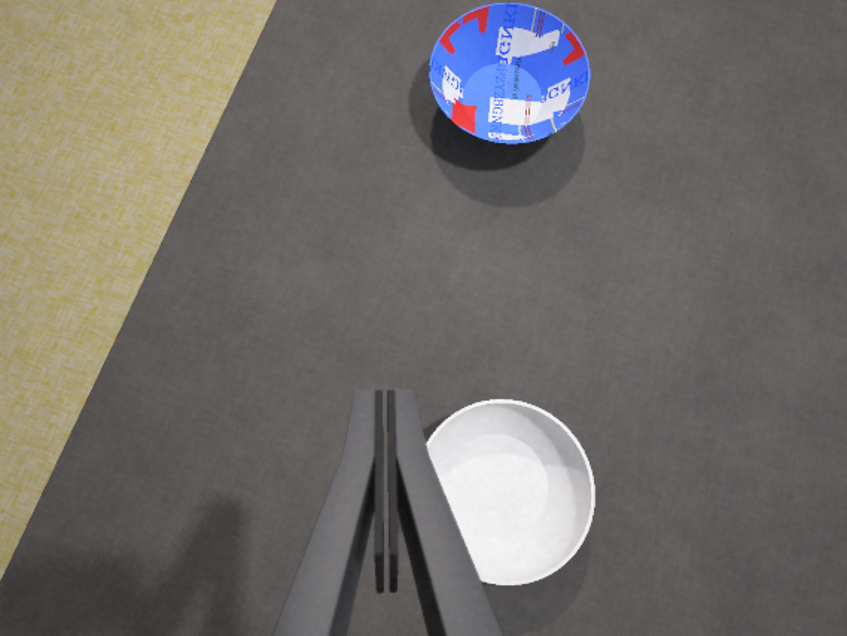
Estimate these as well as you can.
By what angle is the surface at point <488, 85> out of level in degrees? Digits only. 0
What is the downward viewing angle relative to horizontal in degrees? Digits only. 76
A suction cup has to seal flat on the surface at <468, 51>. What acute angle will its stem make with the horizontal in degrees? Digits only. 43
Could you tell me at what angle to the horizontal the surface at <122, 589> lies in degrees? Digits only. 0
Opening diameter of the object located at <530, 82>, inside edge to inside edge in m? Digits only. 0.097
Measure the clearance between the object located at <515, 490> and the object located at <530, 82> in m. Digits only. 0.154
